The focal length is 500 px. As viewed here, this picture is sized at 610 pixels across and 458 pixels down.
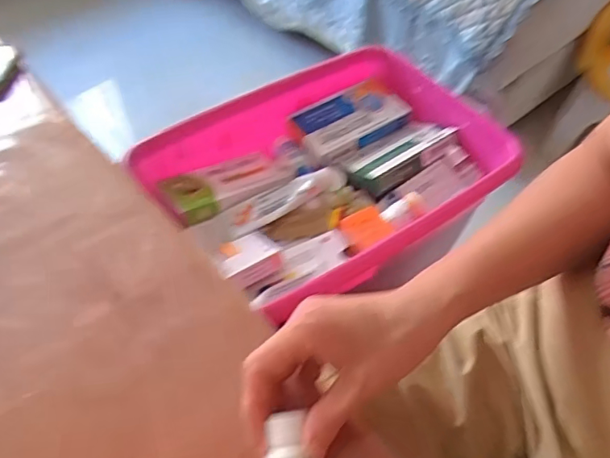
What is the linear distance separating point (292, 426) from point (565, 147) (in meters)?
0.95

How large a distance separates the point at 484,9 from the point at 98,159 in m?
0.65

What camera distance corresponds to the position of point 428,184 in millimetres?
591

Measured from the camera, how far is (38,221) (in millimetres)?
427

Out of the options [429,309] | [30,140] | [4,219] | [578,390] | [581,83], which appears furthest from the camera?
[581,83]

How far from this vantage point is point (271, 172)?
1.954 feet

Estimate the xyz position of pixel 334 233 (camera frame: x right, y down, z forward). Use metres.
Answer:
(0.032, 0.005, 0.549)

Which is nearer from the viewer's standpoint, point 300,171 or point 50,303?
point 50,303

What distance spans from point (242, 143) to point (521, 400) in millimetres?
409

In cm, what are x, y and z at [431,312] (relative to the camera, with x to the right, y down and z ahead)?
(7.5, 5.0, 30.0)

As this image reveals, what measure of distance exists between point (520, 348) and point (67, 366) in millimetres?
336

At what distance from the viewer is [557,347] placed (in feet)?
1.20

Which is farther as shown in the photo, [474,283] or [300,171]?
[300,171]

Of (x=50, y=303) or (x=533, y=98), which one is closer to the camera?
(x=50, y=303)

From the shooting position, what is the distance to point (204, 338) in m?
0.36

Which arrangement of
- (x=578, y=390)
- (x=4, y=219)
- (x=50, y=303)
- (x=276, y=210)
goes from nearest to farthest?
(x=578, y=390), (x=50, y=303), (x=4, y=219), (x=276, y=210)

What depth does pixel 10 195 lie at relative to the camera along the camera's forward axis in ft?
1.44

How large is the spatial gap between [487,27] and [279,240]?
0.52 m

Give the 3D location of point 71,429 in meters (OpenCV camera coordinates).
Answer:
(-0.151, 0.129, 0.320)

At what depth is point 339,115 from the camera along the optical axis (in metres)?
0.63

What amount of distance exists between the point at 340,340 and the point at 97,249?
0.23 m

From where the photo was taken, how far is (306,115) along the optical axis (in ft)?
2.04

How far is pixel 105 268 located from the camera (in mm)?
403
